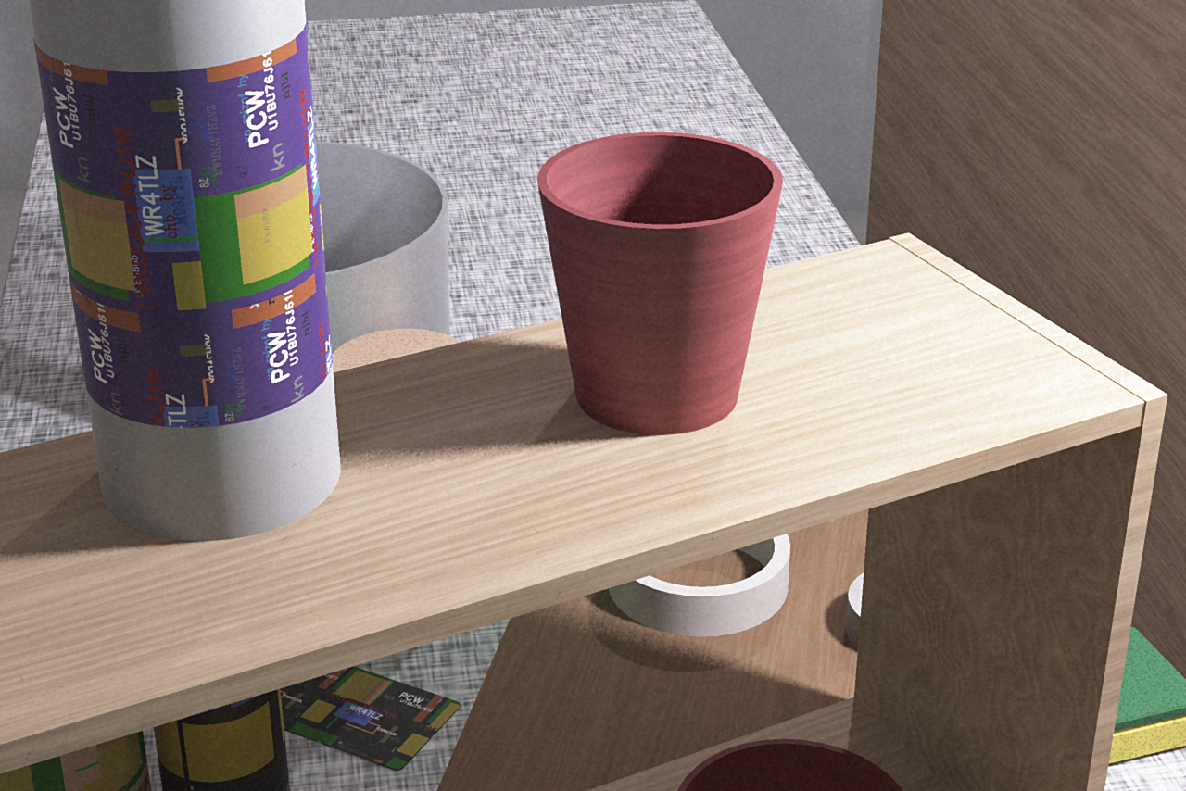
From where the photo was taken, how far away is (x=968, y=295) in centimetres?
74.4

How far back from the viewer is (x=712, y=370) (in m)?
0.64

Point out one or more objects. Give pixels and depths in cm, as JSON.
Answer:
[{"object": "cup", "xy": [659, 282], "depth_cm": 61.6}]

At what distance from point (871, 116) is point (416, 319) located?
7.714ft

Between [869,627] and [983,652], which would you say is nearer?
[983,652]

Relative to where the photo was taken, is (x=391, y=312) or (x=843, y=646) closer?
(x=843, y=646)

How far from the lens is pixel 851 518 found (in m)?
1.05

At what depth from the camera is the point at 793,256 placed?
52.63 inches

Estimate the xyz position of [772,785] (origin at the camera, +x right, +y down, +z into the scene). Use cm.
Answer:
(7.5, 16.4, 82.7)

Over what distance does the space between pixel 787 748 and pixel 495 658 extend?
174mm

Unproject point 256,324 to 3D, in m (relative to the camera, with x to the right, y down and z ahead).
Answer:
(-0.098, -0.021, 0.571)

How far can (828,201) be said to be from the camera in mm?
1417

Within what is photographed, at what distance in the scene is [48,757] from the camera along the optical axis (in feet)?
1.72

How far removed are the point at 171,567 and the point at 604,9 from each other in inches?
50.53

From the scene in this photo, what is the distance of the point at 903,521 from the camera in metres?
0.83

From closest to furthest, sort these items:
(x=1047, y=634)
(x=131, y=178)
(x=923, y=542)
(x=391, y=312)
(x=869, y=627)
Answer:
(x=131, y=178), (x=1047, y=634), (x=923, y=542), (x=869, y=627), (x=391, y=312)

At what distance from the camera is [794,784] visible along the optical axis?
827 millimetres

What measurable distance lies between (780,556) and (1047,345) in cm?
29.3
